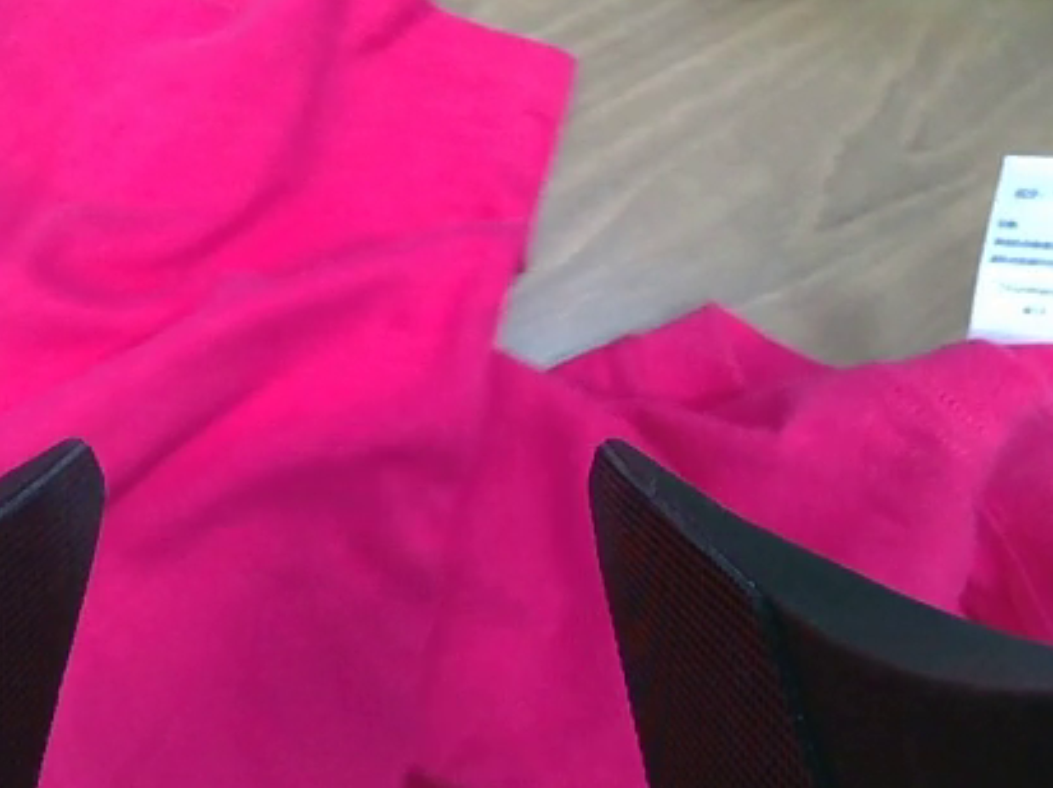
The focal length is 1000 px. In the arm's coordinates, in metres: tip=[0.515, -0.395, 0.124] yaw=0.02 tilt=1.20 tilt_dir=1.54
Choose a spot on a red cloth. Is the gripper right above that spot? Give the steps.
Red cloth: at (44, 172)
Where the gripper would land: (317, 530)
Offset right in the image ≈ -0.067 m
Offset up in the image ≈ 0.085 m
Image right, in the arm's axes = (cos(yaw), sin(yaw)) = (cos(0.02), sin(0.02)) = (1.000, 0.020)
Image up, in the arm's axes = (-sin(yaw), cos(yaw)) = (-0.020, 1.000)
Move = offset right × image right + offset up × image up = -0.067 × (1.000, 0.020) + 0.085 × (-0.020, 1.000) = (-0.069, 0.084) m
Target = tip + move = (0.515, -0.395) + (-0.069, 0.084) = (0.446, -0.311) m
Distance to move = √((-0.069)² + 0.084²) = 0.109 m
Lined up (within 0.02 m)? 0.109 ≥ 0.02, so no
